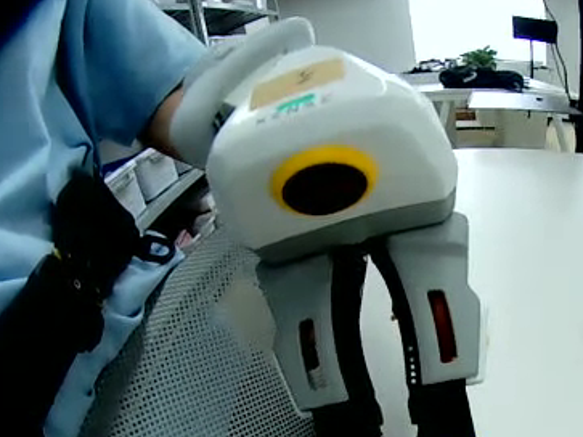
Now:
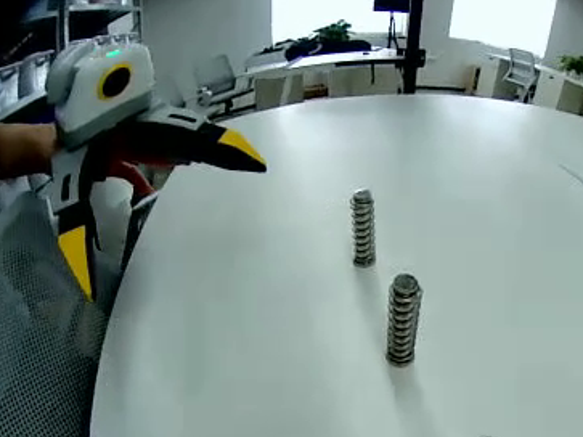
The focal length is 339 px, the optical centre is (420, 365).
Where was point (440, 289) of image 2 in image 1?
out of view
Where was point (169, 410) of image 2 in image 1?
out of view
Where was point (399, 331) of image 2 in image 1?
out of view
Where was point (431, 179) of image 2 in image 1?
out of view
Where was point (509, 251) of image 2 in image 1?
out of view
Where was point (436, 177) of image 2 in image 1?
out of view
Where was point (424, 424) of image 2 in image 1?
out of view
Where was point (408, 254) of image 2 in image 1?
out of view
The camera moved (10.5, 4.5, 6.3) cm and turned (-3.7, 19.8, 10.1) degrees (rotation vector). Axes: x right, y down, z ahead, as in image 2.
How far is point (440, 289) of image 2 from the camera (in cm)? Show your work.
Match in image 1: out of view, so can't triangulate
Depth ≈ 23.3 cm
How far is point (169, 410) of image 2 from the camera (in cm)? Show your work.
Match in image 1: out of view, so can't triangulate
Depth ≈ 16.2 cm
